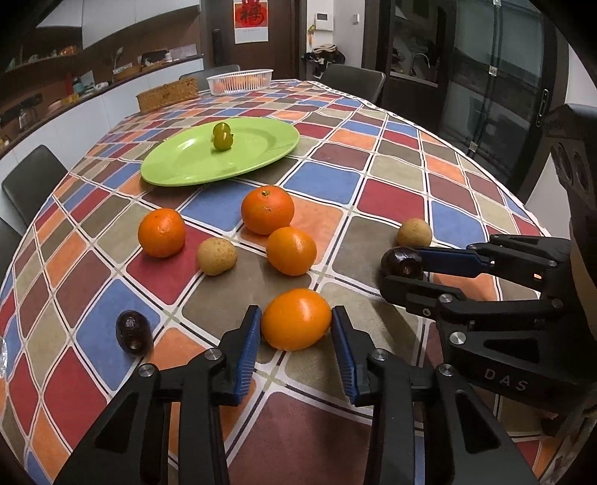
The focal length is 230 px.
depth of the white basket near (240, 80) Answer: 59.6 cm
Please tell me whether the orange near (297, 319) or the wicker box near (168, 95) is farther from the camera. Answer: The wicker box
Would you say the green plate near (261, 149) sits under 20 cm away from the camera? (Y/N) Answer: N
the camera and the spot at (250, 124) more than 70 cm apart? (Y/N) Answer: N
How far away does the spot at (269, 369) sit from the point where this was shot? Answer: 11.2 cm
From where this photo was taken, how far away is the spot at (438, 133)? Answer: 111.0 cm
